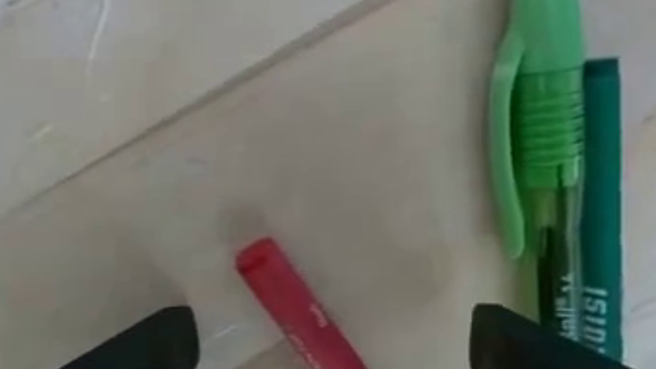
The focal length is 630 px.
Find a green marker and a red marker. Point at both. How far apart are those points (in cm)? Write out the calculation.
Green marker: at (538, 67), depth ≈ 8.9 cm
Red marker: at (284, 296), depth ≈ 9.3 cm
Offset in the image plane ≈ 4.9 cm
Depth offset = 9.3 - 8.9 = 0.4 cm
Straight-line distance = √(offset in the image plane² + depth offset²) = √(4.9² + 0.4²) = 4.9 cm
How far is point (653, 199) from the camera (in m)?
0.10
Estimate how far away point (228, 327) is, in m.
0.10
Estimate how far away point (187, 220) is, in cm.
9.2
